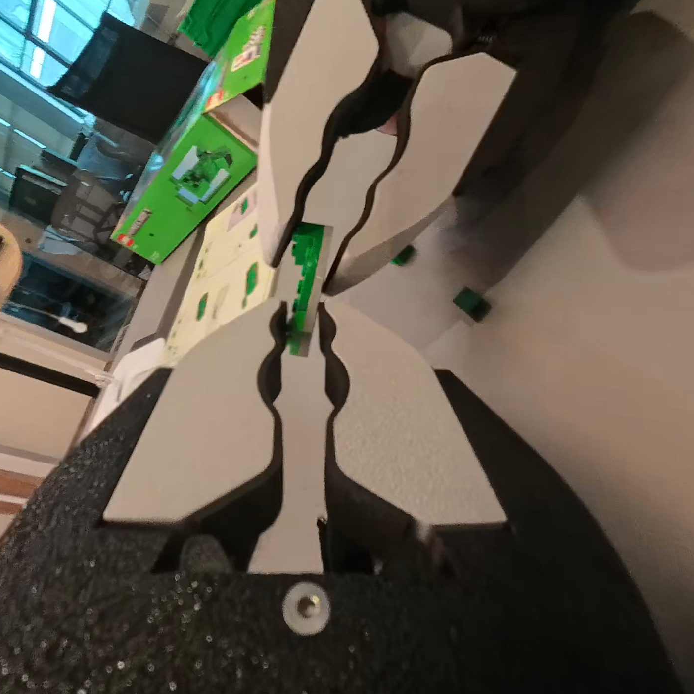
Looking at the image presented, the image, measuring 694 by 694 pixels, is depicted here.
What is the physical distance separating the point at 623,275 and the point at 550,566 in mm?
102

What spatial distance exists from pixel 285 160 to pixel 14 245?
0.382 meters

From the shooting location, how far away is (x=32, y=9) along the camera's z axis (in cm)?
382.5

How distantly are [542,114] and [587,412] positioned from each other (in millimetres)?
133

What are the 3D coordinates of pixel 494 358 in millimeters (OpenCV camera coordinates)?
(51, 3, 149)

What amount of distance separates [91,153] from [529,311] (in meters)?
4.247

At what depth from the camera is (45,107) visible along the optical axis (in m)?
4.365

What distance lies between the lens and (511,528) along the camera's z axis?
6.8 cm

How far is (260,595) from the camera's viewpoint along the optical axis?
0.168 feet

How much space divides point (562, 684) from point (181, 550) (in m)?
0.051

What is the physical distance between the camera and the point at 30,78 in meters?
4.206

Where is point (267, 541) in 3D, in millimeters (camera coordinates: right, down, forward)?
(-39, 91, 188)

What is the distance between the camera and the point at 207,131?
39.6 cm

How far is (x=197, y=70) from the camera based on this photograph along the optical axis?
49.93 inches

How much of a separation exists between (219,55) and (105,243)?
3441 mm

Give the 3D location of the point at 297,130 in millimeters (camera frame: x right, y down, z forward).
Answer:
(-18, -75, 132)

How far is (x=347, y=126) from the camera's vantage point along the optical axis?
0.513 ft

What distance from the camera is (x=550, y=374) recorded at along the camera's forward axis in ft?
0.442
